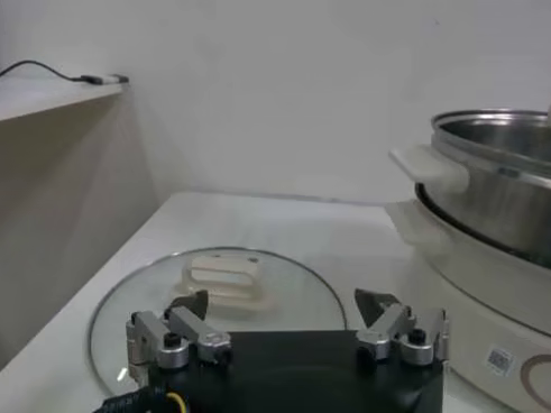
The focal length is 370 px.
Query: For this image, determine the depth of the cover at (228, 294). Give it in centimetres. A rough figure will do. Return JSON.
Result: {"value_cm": 40}
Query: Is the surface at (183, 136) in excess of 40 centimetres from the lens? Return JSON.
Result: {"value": true}
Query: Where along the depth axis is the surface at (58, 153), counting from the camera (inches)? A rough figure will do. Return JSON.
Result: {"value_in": 30}
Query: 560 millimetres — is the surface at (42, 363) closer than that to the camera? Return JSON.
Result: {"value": true}
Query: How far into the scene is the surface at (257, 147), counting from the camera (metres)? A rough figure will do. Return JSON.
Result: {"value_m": 0.71}
